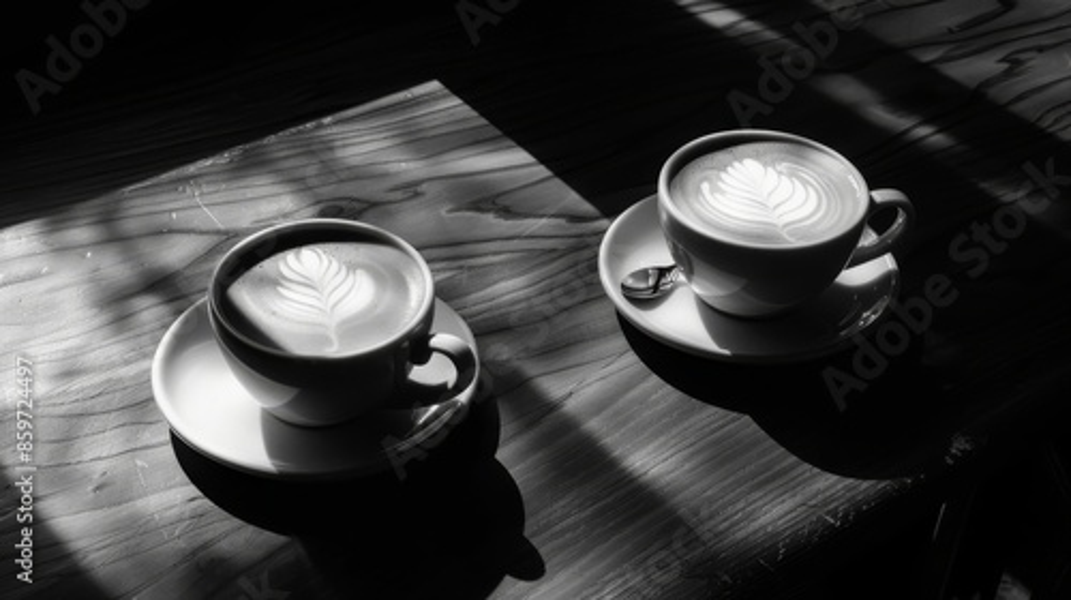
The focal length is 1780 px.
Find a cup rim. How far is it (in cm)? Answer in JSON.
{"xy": [303, 228], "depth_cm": 85.1}
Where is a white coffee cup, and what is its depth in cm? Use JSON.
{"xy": [770, 219], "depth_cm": 87.6}
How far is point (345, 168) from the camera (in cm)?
101.9
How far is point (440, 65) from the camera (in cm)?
113.9
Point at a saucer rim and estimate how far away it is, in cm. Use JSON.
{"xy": [283, 468], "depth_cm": 79.6}
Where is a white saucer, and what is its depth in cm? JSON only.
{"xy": [281, 442], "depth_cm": 81.0}
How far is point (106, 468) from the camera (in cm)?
82.3
